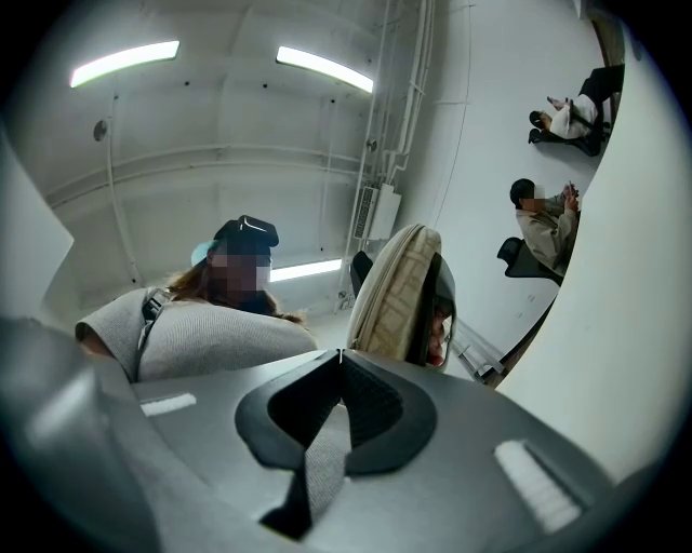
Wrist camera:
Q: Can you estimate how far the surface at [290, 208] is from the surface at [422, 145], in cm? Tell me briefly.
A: My estimate is 236 cm.
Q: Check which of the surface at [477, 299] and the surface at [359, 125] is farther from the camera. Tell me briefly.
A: The surface at [359, 125] is the farther one.
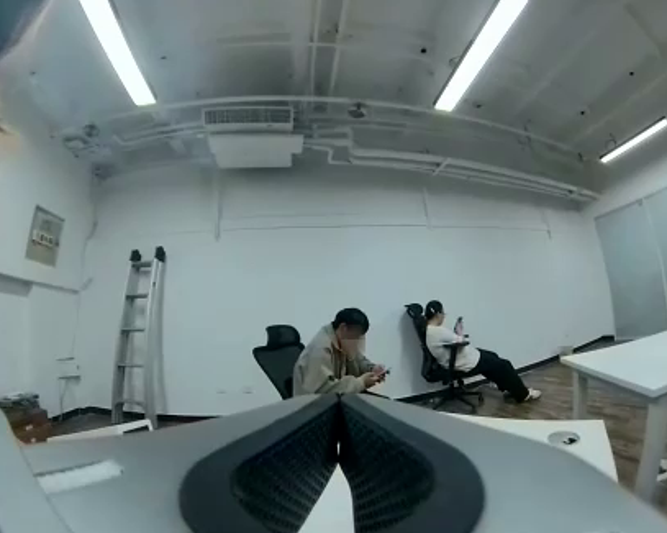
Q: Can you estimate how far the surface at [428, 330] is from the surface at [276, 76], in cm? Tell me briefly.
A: My estimate is 287 cm.
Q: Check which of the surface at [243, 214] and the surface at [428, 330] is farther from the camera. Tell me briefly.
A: The surface at [243, 214] is the farther one.
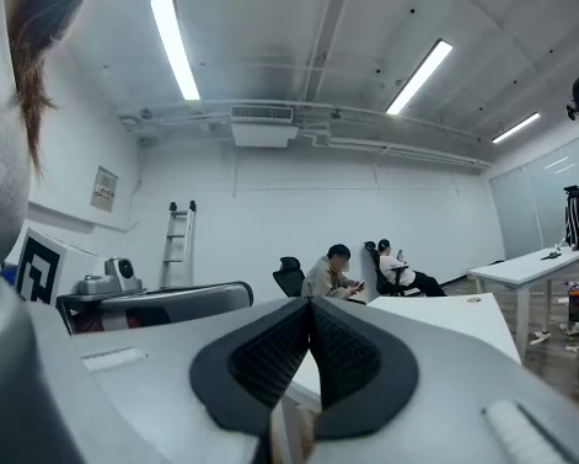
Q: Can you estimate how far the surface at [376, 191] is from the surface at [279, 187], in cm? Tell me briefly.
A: My estimate is 172 cm.
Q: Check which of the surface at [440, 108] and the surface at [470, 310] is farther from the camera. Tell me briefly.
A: The surface at [440, 108] is the farther one.
